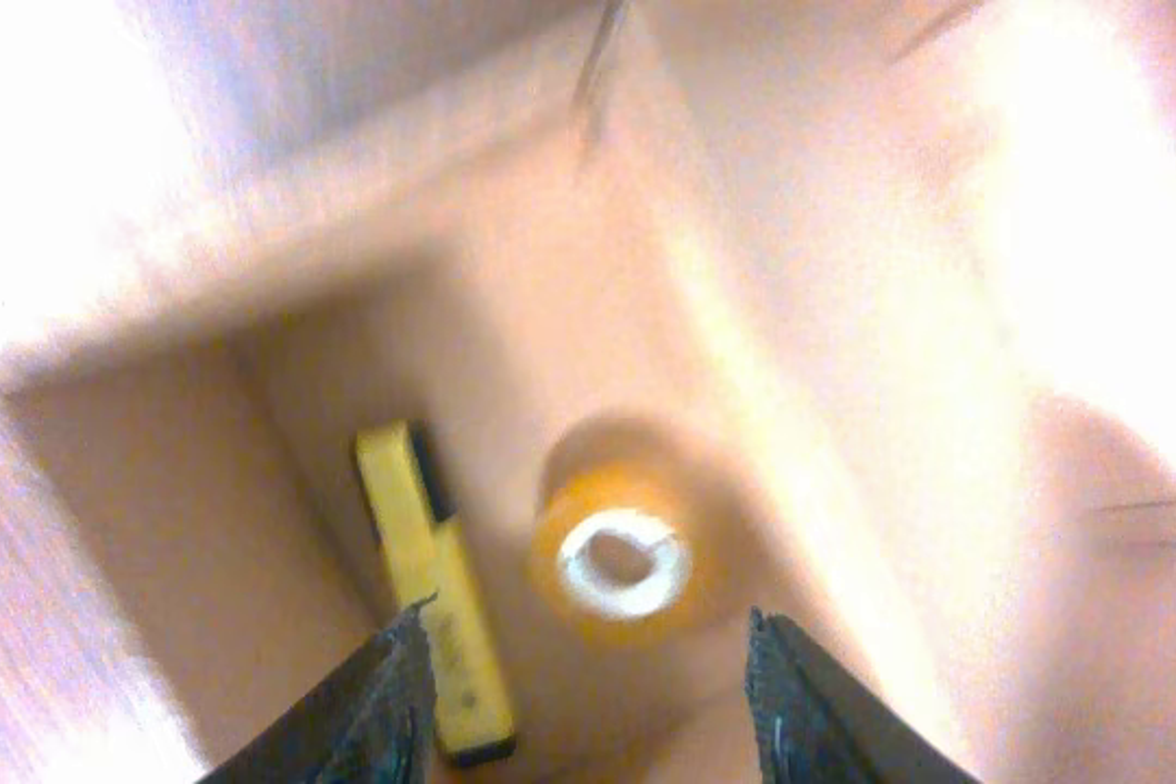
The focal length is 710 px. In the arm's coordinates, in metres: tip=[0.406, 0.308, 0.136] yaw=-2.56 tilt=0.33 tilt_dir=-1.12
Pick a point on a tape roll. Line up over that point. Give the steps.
Tape roll: at (623, 504)
Spot straight below the gripper: (576, 446)
Error right in the image ≈ 0.015 m
Error up in the image ≈ -0.017 m
Image right, in the arm's axes = (cos(yaw), sin(yaw)) = (cos(-2.56), sin(-2.56)) = (-0.836, -0.549)
Image up, in the arm's axes = (-sin(yaw), cos(yaw)) = (0.549, -0.836)
Move = error right × image right + error up × image up = 0.015 × (-0.836, -0.549) + (-0.017) × (0.549, -0.836) = (-0.022, 0.006) m
Goal = tip + move = (0.406, 0.308) + (-0.022, 0.006) = (0.384, 0.314) m
Length of the move = √((-0.022)² + 0.006²) = 0.023 m
Lined up before the move (within 0.02 m)? 0.023 ≥ 0.02, so no
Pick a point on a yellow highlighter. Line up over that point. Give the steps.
Yellow highlighter: at (410, 504)
Spot straight below the gripper: (576, 446)
Error right in the image ≈ -0.055 m
Error up in the image ≈ -0.019 m
Image right, in the arm's axes = (cos(yaw), sin(yaw)) = (cos(-2.56), sin(-2.56)) = (-0.836, -0.549)
Image up, in the arm's axes = (-sin(yaw), cos(yaw)) = (0.549, -0.836)
Move = error right × image right + error up × image up = -0.055 × (-0.836, -0.549) + (-0.019) × (0.549, -0.836) = (0.036, 0.046) m
Goal = tip + move = (0.406, 0.308) + (0.036, 0.046) = (0.442, 0.354) m
Length of the move = √(0.036² + 0.046²) = 0.058 m
Lined up before the move (within 0.02 m)? 0.058 ≥ 0.02, so no
